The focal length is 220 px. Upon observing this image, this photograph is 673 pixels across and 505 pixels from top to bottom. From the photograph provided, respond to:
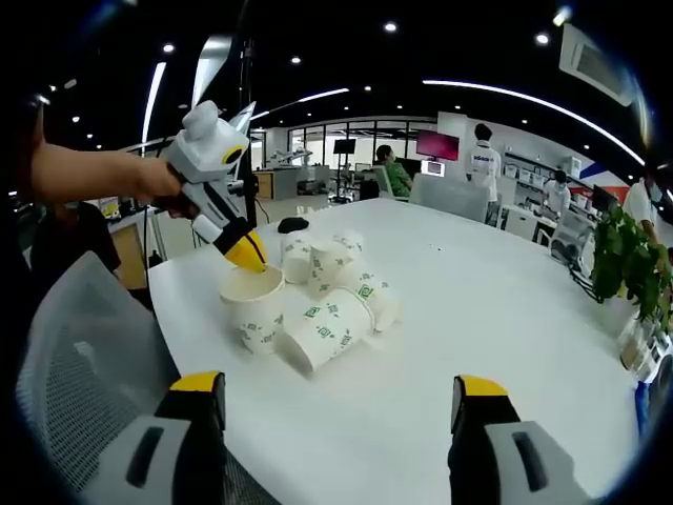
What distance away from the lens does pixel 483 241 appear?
677mm

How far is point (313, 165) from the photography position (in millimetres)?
4702

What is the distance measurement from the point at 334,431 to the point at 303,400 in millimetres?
47

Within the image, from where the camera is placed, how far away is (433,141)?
230.5cm

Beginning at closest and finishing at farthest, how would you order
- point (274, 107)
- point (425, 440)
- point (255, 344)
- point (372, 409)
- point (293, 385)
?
point (425, 440) → point (372, 409) → point (293, 385) → point (255, 344) → point (274, 107)

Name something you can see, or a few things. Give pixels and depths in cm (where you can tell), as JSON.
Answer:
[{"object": "round white table", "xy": [473, 316], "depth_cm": 31.7}, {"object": "grey mesh chair", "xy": [83, 347]}, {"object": "potted plant", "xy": [620, 262]}]

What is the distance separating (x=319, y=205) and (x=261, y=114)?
3.16 meters

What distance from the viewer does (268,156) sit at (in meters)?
5.00

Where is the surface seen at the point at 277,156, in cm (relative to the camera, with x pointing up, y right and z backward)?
(274.1, -144.4, -465.3)

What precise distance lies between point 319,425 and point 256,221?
0.74m

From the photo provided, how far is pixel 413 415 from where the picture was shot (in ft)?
0.59

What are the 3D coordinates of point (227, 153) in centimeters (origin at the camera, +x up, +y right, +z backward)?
(11.9, -11.1, -18.1)

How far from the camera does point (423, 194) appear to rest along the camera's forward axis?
1.09 metres

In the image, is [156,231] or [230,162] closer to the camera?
[230,162]

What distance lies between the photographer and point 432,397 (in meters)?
0.20

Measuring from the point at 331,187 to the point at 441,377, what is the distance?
509.9 centimetres

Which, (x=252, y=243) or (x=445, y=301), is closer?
(x=252, y=243)

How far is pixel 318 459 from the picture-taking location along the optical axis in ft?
0.46
